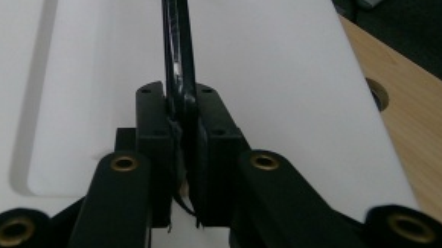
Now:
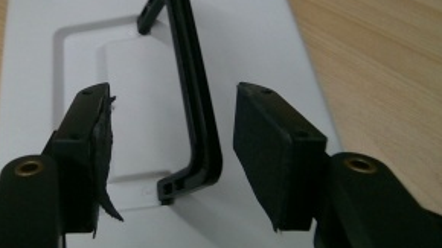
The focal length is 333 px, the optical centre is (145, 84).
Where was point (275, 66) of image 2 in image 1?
hidden
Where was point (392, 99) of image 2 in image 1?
out of view
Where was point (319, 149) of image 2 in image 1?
on the gripper
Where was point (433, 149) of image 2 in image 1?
out of view
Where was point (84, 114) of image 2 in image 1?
on the gripper
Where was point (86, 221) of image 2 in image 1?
on the gripper
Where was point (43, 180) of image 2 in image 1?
on the gripper
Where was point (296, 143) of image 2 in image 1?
on the gripper
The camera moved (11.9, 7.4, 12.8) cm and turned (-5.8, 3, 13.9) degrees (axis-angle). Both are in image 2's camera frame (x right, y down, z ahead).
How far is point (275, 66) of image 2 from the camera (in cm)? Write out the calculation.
Same point in image 1: hidden, so can't triangulate
Estimated depth ~ 18.2 cm
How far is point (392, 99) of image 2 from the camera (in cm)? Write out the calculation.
Same point in image 1: out of view, so can't triangulate
Estimated depth ~ 18.4 cm
